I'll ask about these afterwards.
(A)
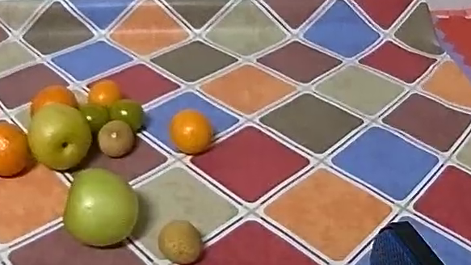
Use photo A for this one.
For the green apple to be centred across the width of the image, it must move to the right.
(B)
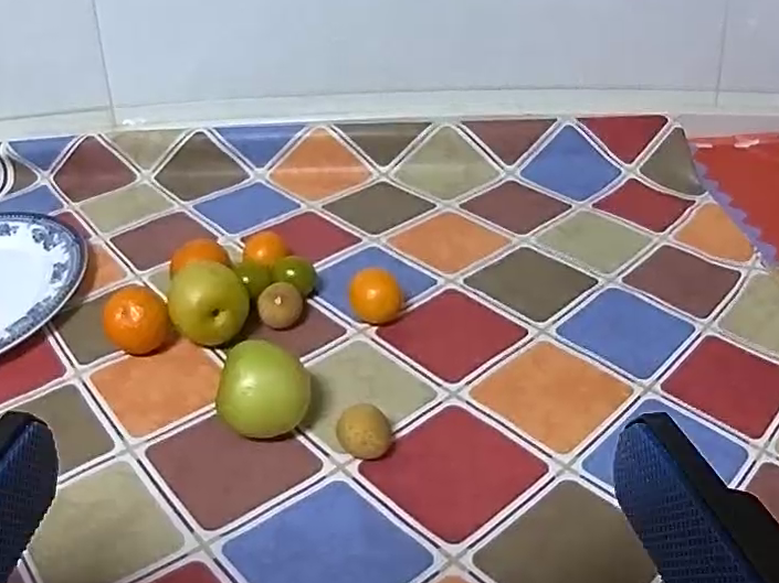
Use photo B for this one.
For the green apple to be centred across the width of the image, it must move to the right.
